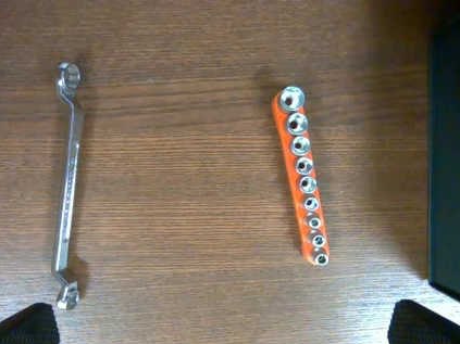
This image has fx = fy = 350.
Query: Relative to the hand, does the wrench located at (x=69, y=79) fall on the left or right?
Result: left
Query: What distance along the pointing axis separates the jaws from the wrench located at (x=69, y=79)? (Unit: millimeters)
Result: 167
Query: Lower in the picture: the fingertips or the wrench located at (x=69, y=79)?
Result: the fingertips
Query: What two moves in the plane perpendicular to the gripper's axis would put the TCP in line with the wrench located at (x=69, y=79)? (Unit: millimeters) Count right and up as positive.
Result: -101, 40
